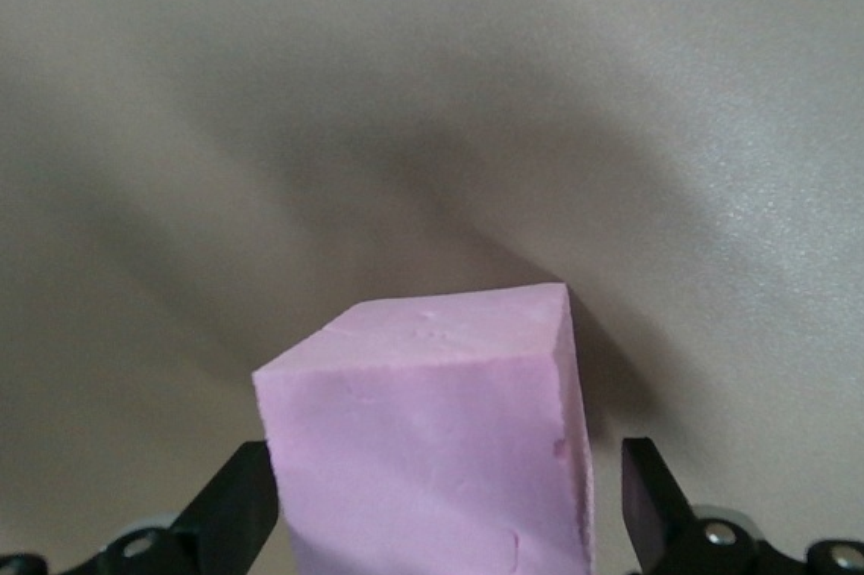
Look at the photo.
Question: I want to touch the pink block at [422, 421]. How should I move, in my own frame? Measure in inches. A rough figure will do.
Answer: Left by 0 in, up by 1 in and back by 2 in

